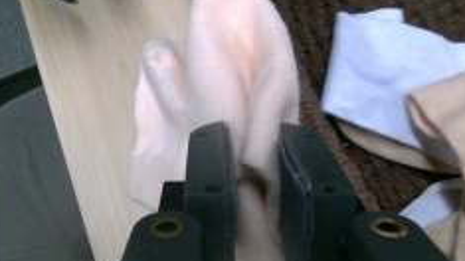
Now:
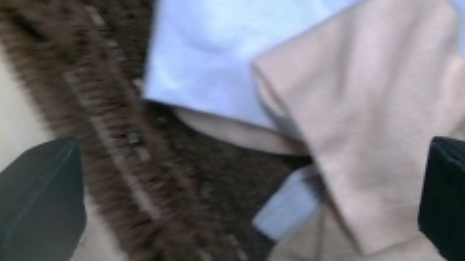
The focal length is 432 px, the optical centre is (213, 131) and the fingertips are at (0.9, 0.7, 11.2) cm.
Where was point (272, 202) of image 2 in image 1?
[412, 205]
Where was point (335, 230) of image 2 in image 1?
out of view
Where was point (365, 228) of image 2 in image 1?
out of view
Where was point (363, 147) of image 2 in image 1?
out of view
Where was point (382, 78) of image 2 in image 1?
out of view
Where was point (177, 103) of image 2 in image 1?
[345, 118]
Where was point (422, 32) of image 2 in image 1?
out of view
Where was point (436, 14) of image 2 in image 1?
out of view
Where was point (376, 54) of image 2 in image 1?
out of view
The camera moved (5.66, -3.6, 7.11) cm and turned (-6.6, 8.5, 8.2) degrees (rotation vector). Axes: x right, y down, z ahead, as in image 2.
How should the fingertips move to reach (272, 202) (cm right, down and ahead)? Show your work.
Match in image 1: (412, 205)
Lens distortion: small
Corrected for the turn = (412, 205) rotated by (6.6, -8.5, -8.2) degrees = (342, 129)
Parallax in y = 129 - 202 = -73 px
Pixels from centre = 129 - 131 = -2 px
Depth = (focal length * move down - pixels from centre * move ahead) / parallax = (432 * (-3.6) - (-2) * 7.11) / (-73) = (-1555.2 - (-14.22)) / (-73) = -1540.98 / (-73) = 21.1 cm
Right of the camera = (x - centre x) * depth / focal length = (272 - 213) * 21.1 / 432 = 2.9 cm
Down from the camera = (y - centre y) * depth / focal length = (202 - 131) * 21.1 / 432 = 3.5 cm
Offset = (right, down, depth) - fingertips = (2.9, 3.5, 21.1) - (0.9, 0.7, 11.2) = (2.0, 2.8, 9.9) cm
Between the fingers? no
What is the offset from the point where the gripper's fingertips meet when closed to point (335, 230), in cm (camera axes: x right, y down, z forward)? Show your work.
Match in image 1: out of view, so can't triangulate
Depth: about 19.2 cm
Right of the camera = (x - centre x) * depth / focal length = (335 - 213) * 19.2 / 432 = 5.4 cm
Down from the camera = (y - centre y) * depth / focal length = (230 - 131) * 19.2 / 432 = 4.4 cm
Offset = (right, down, depth) - fingertips = (5.4, 4.4, 19.2) - (0.9, 0.7, 11.2) = (4.5, 3.7, 8.0) cm
Between the fingers? no
